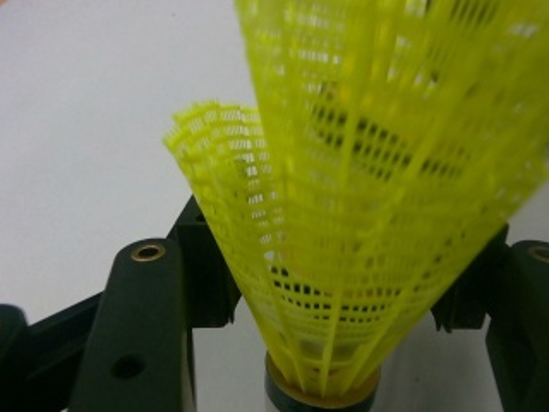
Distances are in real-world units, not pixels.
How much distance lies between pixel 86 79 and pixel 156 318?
0.724ft

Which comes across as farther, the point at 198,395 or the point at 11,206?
the point at 11,206

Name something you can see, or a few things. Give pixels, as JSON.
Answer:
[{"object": "cone", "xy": [381, 172]}]

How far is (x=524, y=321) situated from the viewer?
0.207 ft

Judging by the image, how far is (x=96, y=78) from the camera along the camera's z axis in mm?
234

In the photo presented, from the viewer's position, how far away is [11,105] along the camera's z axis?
237mm

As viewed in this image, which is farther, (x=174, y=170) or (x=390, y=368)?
(x=174, y=170)

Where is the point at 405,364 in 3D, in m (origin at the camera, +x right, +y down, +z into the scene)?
(0.039, 0.047, 0.108)

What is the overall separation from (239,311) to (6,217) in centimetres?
13.2

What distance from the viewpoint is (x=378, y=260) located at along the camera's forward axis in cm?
6.0

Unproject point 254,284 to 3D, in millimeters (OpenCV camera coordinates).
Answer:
(-4, 15, 72)

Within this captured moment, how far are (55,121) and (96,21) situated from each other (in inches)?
4.14

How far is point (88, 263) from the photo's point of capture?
0.512 feet

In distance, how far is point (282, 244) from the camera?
0.206 ft

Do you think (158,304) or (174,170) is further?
(174,170)

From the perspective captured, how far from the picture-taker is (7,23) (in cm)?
30.8

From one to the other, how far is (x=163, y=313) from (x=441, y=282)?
0.048m

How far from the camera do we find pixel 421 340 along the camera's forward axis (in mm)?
111
